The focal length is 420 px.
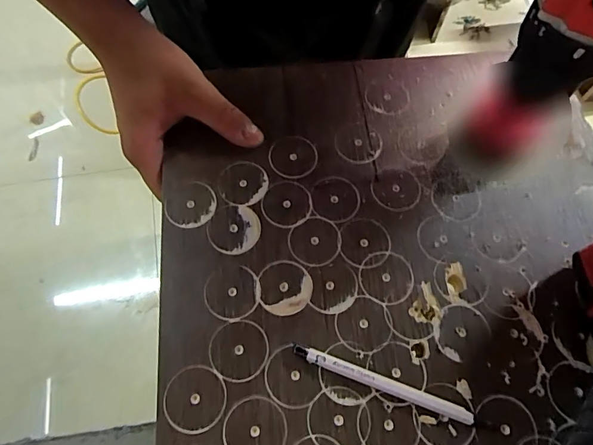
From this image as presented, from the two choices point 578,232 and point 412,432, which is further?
point 578,232

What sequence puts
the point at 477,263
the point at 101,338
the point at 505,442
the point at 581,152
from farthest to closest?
the point at 101,338 > the point at 581,152 > the point at 477,263 > the point at 505,442

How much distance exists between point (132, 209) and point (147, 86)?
1.03 m

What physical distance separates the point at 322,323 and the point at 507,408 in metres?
0.11

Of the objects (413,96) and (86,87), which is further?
(86,87)

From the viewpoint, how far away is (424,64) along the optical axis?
339mm

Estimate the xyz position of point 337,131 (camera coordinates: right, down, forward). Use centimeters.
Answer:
(3.1, -6.8, 31.2)

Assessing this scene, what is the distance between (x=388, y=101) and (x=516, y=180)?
11.0 centimetres

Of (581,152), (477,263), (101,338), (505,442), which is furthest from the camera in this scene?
(101,338)

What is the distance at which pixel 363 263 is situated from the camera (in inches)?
10.64

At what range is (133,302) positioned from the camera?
1.18 meters

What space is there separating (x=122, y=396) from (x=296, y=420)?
38.44 inches

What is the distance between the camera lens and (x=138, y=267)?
1.18 metres

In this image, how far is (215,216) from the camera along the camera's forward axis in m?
0.28

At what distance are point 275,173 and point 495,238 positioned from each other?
156 millimetres

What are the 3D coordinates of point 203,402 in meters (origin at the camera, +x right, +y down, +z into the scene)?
(-0.053, 0.102, 0.235)

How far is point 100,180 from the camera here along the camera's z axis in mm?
1211

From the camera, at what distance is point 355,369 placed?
0.24 metres

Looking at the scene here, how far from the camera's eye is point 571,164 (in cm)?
30.4

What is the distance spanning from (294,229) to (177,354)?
4.14 inches

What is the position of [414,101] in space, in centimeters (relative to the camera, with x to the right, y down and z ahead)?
(9.2, -9.4, 32.5)

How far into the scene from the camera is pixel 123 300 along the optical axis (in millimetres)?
1159

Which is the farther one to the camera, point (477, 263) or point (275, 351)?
point (477, 263)
